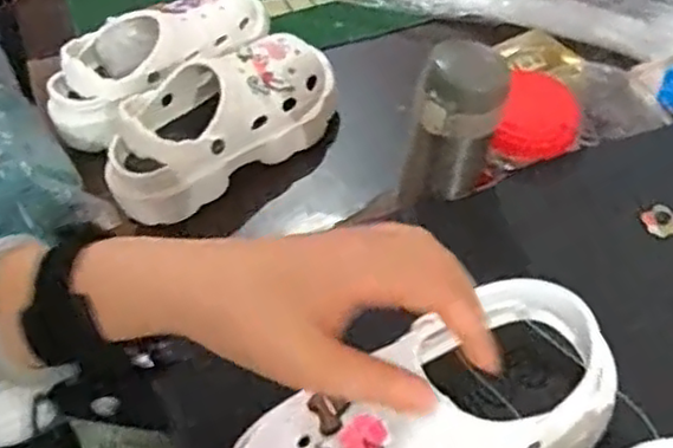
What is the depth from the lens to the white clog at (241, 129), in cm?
76.5
